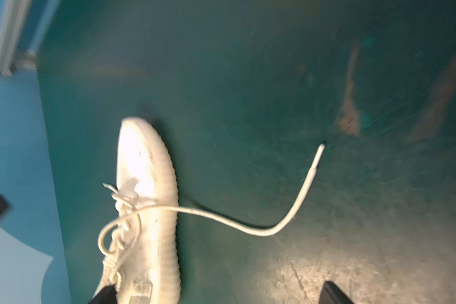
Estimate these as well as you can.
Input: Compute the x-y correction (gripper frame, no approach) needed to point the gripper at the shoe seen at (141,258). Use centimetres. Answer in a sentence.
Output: The gripper should go 8.4 cm to the left and 15.5 cm down.
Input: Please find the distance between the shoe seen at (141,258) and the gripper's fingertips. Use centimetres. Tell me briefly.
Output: Around 23.6 cm to the shoe seen at (141,258).
